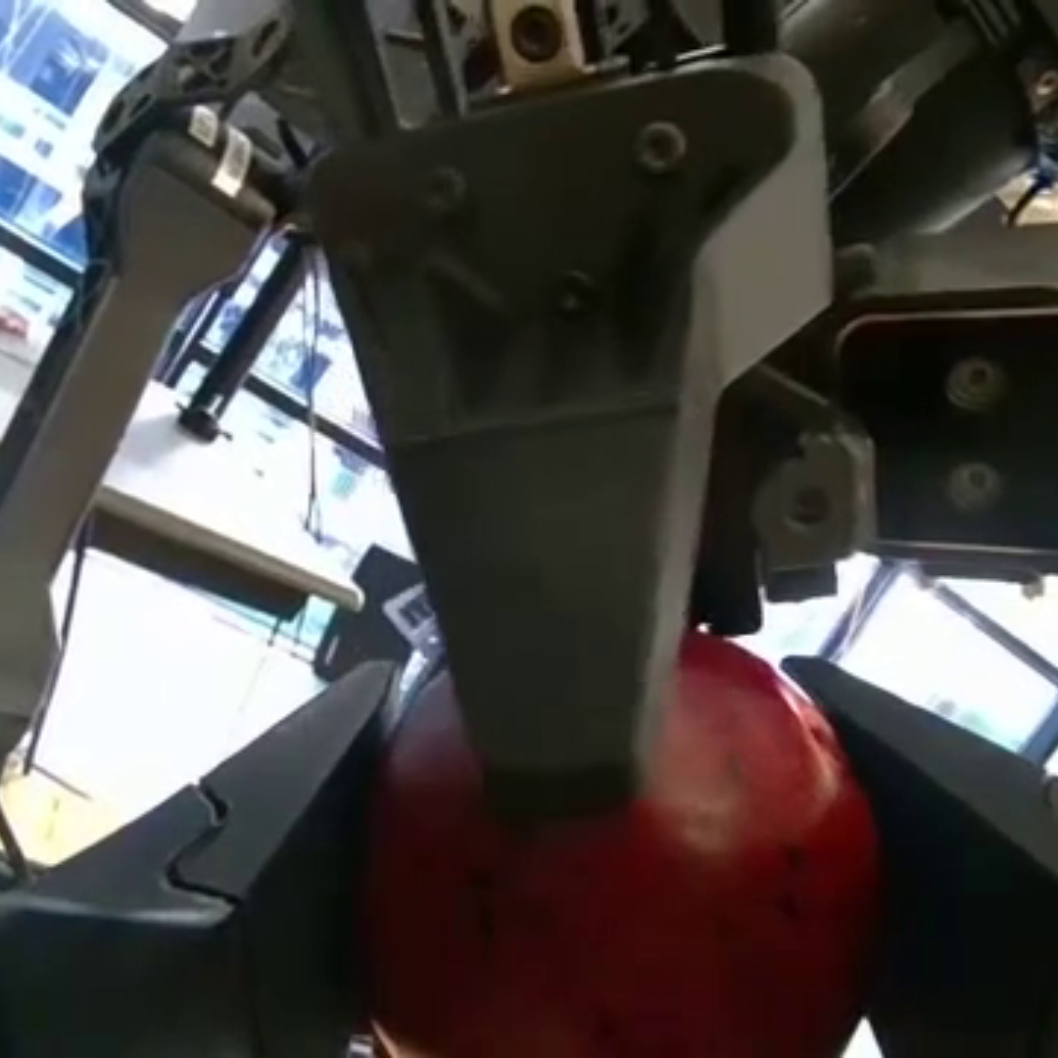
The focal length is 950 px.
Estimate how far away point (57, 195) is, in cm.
304.5
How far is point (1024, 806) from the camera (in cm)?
6.8
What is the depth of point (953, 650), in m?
4.419
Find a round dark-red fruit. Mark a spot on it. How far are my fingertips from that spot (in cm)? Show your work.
Where the fingertips would meet: at (604, 689), depth ~ 10.9 cm
Round dark-red fruit: at (627, 856), depth ~ 7.0 cm
Ahead = object depth - fingertip depth = 7.0 - 10.9 = -3.9 cm
Right of the fingertips ~ -0.2 cm
Down from the fingertips ~ 0.6 cm
Total distance = sqrt(ahead**2 + right**2 + down**2) = sqrt((-3.9)**2 + (-0.2)**2 + 0.6**2) = 4.0 cm
